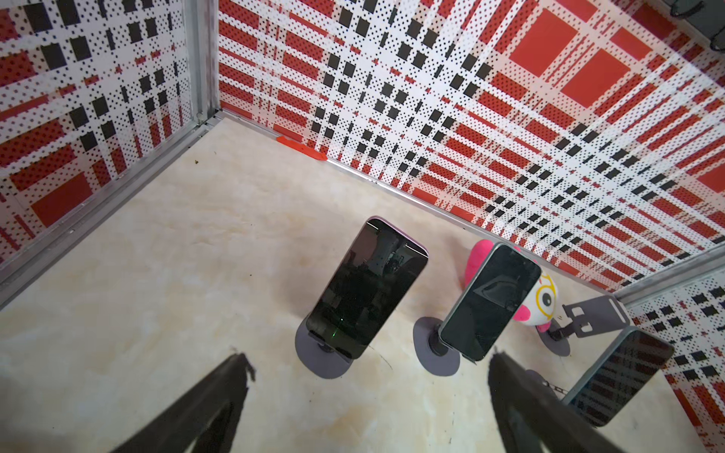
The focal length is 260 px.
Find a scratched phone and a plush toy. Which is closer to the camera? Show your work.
Scratched phone: at (383, 263), depth ≈ 25.2 cm
Plush toy: at (534, 313), depth ≈ 45.9 cm
Compare the depths: 25.2 < 45.9
Closer: scratched phone
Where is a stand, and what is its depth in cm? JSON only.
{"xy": [439, 359], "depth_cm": 39.0}
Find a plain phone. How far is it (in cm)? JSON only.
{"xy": [638, 353], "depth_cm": 33.0}
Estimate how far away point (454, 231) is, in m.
0.598
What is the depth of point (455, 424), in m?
0.344
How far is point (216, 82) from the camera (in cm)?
51.2
